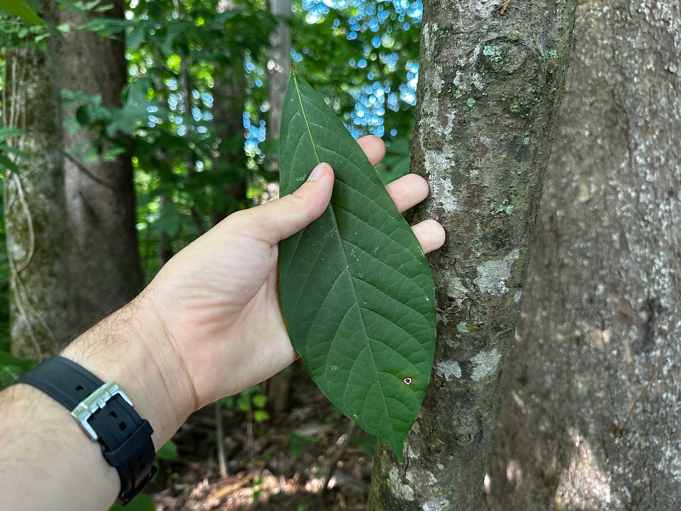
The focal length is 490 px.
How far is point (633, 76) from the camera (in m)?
0.320
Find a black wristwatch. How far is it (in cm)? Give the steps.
Pixel: (101, 419)
Endpoints: (47, 359), (152, 476)
Size in pixels = √((152 - 47)² + (476 - 359)²) = 157 px
Physical size ≈ 7.4 cm
Distance = focal length × physical size / size in pixels = 490 × 7.4 / 157 = 23.1 cm
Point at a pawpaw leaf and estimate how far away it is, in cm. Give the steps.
Pixel: (355, 279)
Endpoints: (295, 75), (398, 456)
Size in pixels = √((398 - 295)² + (456 - 75)²) = 395 px
Physical size ≈ 18.2 cm
Distance = focal length × physical size / size in pixels = 490 × 18.2 / 395 = 22.6 cm
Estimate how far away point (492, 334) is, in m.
0.228
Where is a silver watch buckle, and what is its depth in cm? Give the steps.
Pixel: (96, 405)
Endpoints: (79, 424), (115, 384)
Size in pixels = √((115 - 79)² + (424 - 384)²) = 54 px
Physical size ≈ 2.5 cm
Distance = focal length × physical size / size in pixels = 490 × 2.5 / 54 = 22.7 cm
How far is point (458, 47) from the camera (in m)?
0.204
